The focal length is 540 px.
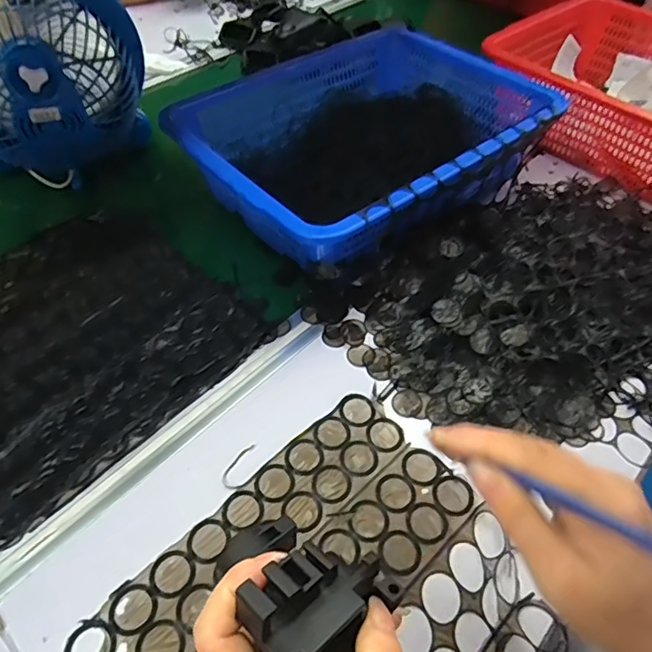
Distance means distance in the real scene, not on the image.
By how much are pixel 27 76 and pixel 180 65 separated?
1.243 ft

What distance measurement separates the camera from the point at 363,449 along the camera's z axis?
461 millimetres

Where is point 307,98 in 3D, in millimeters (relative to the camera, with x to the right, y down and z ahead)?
(-24, -301, 709)

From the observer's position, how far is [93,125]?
60.1cm

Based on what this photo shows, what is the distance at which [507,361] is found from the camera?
503mm

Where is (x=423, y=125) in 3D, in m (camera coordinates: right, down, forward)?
(0.121, -0.247, 0.661)

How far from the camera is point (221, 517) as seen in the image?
421 millimetres

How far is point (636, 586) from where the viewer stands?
226 millimetres

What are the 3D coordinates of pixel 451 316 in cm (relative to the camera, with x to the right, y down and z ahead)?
(12.3, -0.9, 52.4)

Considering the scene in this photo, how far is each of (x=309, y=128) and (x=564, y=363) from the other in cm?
43.0

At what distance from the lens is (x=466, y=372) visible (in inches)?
19.78

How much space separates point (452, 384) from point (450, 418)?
1.28 inches

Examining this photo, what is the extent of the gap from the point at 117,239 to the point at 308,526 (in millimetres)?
384

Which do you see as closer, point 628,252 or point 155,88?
point 628,252

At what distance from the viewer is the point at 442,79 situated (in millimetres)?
700

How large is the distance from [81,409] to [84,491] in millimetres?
77

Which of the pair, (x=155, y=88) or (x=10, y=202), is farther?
(x=155, y=88)

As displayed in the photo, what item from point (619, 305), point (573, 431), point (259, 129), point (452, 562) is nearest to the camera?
point (452, 562)

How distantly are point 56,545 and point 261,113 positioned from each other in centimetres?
53.6

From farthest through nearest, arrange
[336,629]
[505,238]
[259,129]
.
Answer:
[259,129]
[505,238]
[336,629]

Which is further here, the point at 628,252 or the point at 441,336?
the point at 628,252

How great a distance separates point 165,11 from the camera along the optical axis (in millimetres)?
1003

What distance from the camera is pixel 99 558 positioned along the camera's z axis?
15.62 inches
